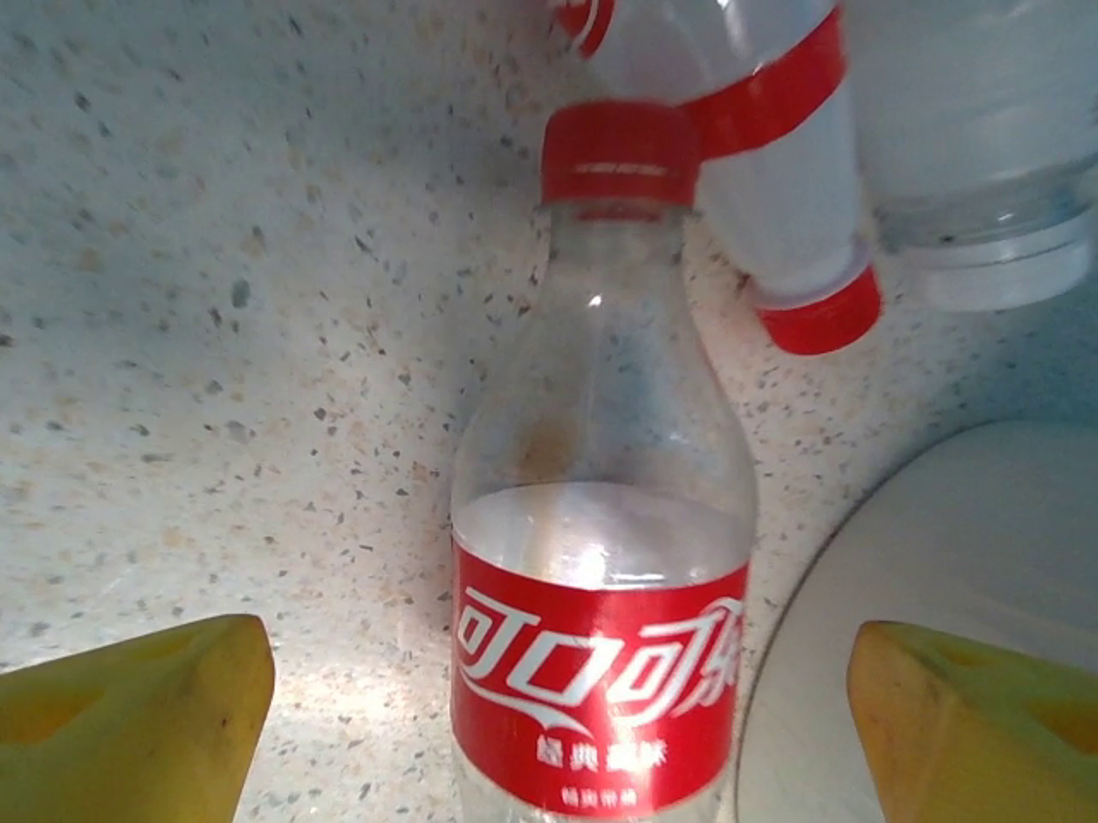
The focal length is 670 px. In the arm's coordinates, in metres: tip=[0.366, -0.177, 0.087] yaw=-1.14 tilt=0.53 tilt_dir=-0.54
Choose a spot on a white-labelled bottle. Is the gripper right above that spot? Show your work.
White-labelled bottle: pixel (973, 90)
Going straight down, the gripper lands at: (486, 574)
Offset right in the image ≈ 0.106 m
Offset up in the image ≈ 0.091 m
Image right, in the arm's axes = (cos(yaw), sin(yaw)) = (cos(-1.14), sin(-1.14)) = (0.418, -0.909)
Image up, in the arm's axes = (-sin(yaw), cos(yaw)) = (0.909, 0.418)
Move = offset right * image right + offset up * image up = 0.106 * (0.418, -0.909) + 0.091 * (0.909, 0.418) = (0.127, -0.058) m
Target = tip + move = (0.366, -0.177) + (0.127, -0.058) = (0.493, -0.235) m
Length of the move = sqrt(0.127^2 + (-0.058)^2) = 0.140 m
Lined up (within 0.02 m)? 0.140 >= 0.02, so no
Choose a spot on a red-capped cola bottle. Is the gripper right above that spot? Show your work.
Red-capped cola bottle: pixel (604, 501)
Going straight down, the gripper lands at: (486, 574)
Offset right in the image ≈ 0.021 m
Offset up in the image ≈ 0.012 m
Image right, in the arm's axes = (cos(yaw), sin(yaw)) = (cos(-1.14), sin(-1.14)) = (0.418, -0.909)
Image up, in the arm's axes = (-sin(yaw), cos(yaw)) = (0.909, 0.418)
Move = offset right * image right + offset up * image up = 0.021 * (0.418, -0.909) + 0.012 * (0.909, 0.418) = (0.020, -0.014) m
Target = tip + move = (0.366, -0.177) + (0.020, -0.014) = (0.386, -0.191) m
Length of the move = sqrt(0.020^2 + (-0.014)^2) = 0.024 m
Lined up (within 0.02 m)? 0.024 >= 0.02, so no
